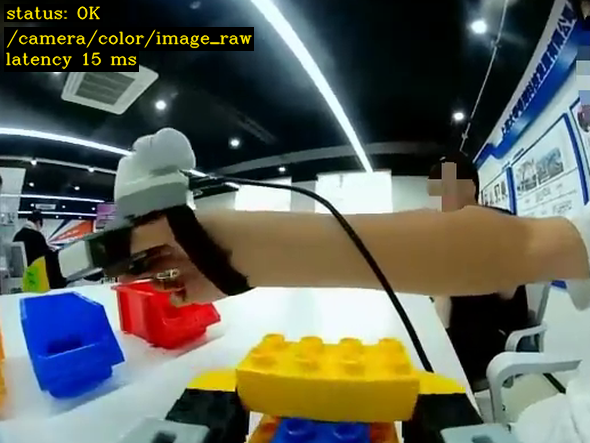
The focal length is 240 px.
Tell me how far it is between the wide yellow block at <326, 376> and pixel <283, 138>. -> About 401 cm.
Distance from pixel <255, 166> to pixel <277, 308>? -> I get 430 cm.
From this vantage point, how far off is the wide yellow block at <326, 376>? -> It's 6 cm away.
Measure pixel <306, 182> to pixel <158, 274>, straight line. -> Around 492 cm.
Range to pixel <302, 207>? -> It's about 467 cm away.
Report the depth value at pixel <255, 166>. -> It's roughly 457 cm from the lens.
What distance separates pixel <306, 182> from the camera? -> Somewhere near 502 cm.
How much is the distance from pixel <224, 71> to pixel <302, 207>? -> About 300 cm.
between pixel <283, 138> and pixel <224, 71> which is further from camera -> My answer is pixel <283, 138>.
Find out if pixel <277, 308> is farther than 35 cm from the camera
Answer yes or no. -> Yes
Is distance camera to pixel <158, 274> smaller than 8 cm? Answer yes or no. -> No
